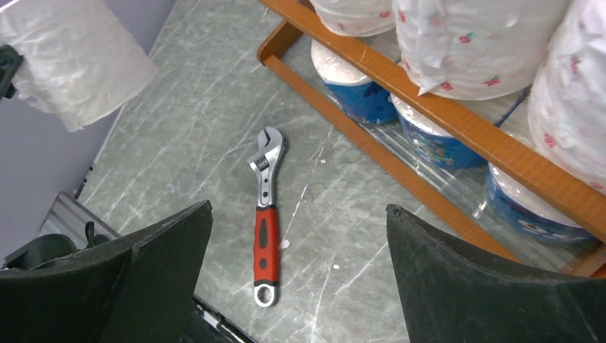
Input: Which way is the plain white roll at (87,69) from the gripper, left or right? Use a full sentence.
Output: The side of the gripper that the plain white roll at (87,69) is on is the left.
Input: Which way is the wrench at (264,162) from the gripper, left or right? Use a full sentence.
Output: The side of the gripper that the wrench at (264,162) is on is the left.
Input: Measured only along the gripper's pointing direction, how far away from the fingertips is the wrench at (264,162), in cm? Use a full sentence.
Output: To be level with the wrench at (264,162), the gripper must still advance 22.6 centimeters.
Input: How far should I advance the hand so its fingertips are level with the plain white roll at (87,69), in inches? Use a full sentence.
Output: The approach depth from the fingertips to the plain white roll at (87,69) is about 6.3 inches.
